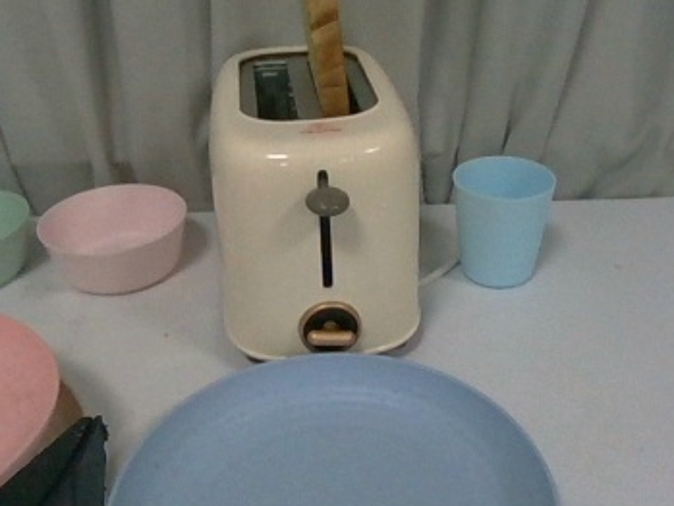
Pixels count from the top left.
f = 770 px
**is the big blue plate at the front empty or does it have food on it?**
it's empty

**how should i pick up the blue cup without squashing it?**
grip the sides gently

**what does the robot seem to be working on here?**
it looks like it's making toast, either loading bread into the toaster or taking it out.

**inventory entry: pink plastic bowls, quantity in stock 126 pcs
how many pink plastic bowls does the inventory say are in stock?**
the inventory lists 126 pcs in stock.

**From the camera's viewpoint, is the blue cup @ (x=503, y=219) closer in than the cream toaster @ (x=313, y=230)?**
No.

